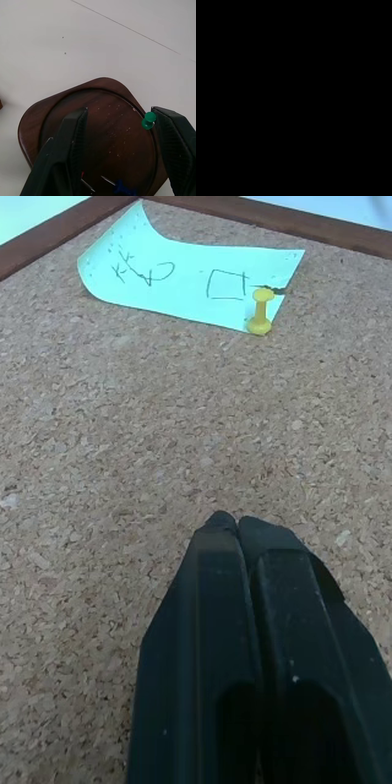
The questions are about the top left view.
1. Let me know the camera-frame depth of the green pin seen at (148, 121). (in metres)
roughly 0.103 m
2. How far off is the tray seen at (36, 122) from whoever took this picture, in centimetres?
roughly 9.9 cm
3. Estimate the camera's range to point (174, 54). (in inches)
roughly 8.9 in
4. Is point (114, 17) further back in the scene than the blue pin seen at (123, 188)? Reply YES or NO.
YES
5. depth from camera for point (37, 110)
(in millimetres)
roughly 104 mm
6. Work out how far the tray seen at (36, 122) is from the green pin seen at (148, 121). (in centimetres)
roughly 7.1 cm
